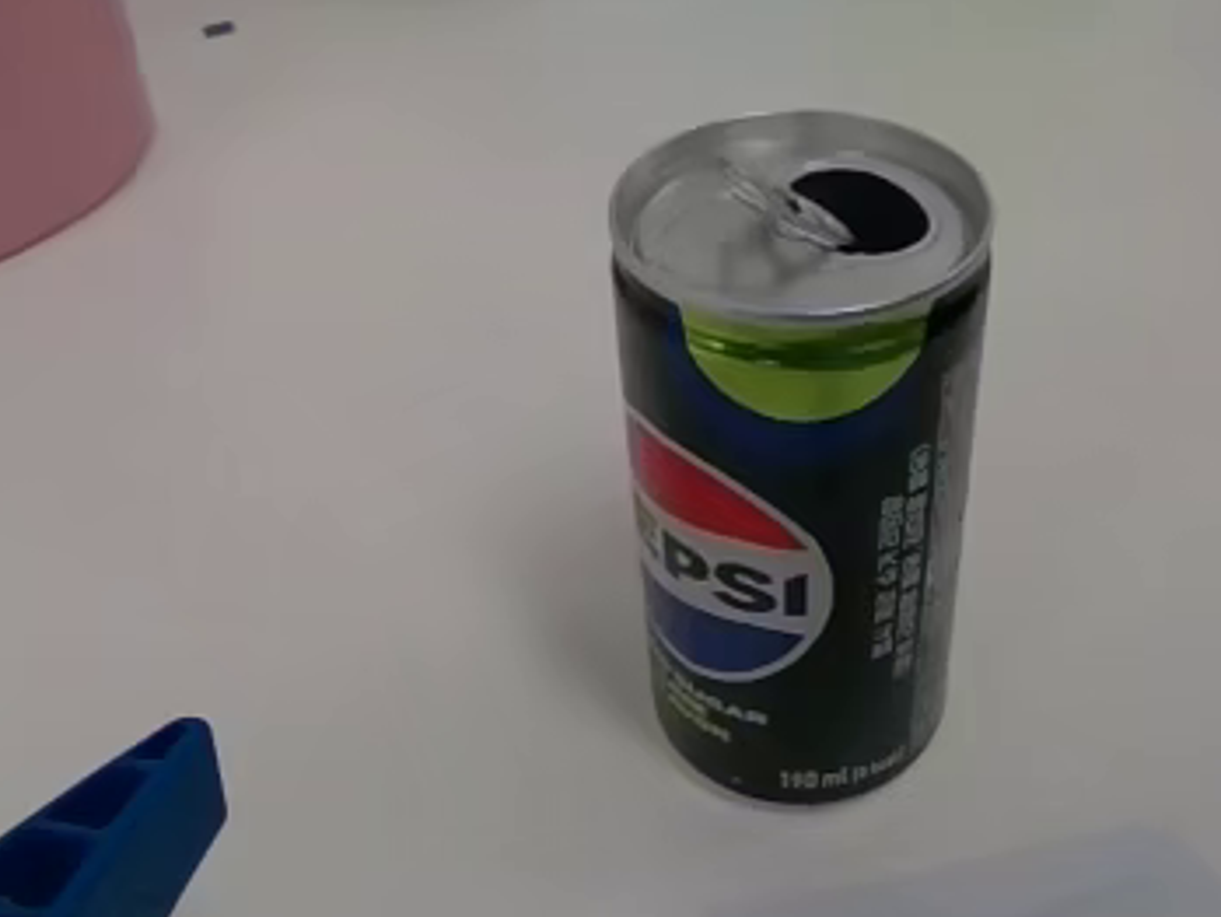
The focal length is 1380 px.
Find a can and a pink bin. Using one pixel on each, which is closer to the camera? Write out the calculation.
Can: at (802, 348), depth ≈ 17.0 cm
Pink bin: at (26, 85), depth ≈ 36.3 cm
Comparison: 17.0 < 36.3
Answer: can
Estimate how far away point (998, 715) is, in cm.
24.2
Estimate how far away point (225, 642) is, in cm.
26.3
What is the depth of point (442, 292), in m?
0.355
